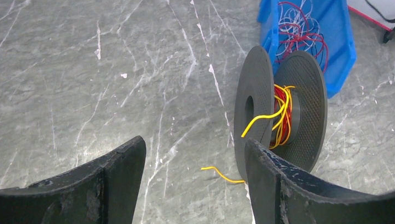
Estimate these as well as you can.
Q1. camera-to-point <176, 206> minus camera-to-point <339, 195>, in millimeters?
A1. Point <176, 206> sits 331mm further back.

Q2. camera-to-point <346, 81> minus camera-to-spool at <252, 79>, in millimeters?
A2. Point <346, 81> sits 194mm further back.

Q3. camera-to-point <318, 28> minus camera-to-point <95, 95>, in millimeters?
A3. Point <318, 28> sits 73mm further back.

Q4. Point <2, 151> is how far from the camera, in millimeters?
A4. 407mm from the camera.

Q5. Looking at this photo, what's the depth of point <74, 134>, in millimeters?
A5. Maybe 428mm.

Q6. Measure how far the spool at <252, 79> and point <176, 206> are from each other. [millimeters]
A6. Roughly 238mm.

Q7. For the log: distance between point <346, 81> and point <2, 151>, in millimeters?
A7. approx 688mm

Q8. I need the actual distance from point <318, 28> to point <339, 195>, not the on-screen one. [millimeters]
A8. Looks like 571mm.

